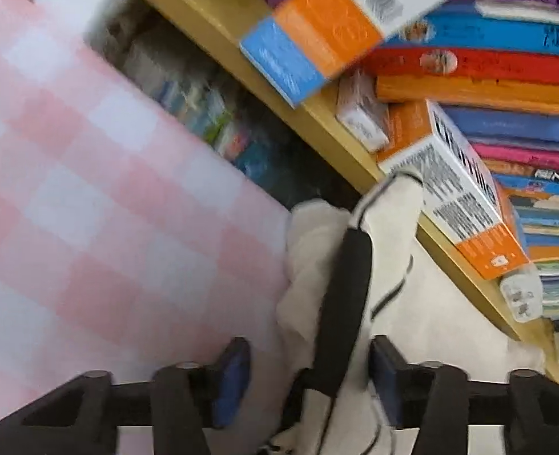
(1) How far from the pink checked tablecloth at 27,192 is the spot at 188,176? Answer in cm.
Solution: Estimated: 7.7 centimetres.
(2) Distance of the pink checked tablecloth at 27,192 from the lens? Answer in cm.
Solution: Roughly 13.4 centimetres from the viewpoint.
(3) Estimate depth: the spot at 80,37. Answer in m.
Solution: Approximately 0.178 metres.
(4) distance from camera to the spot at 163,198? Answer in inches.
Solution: Maybe 7.0 inches.
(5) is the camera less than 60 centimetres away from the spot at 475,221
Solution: yes
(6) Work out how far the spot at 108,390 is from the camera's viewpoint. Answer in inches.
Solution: Looks like 3.3 inches.
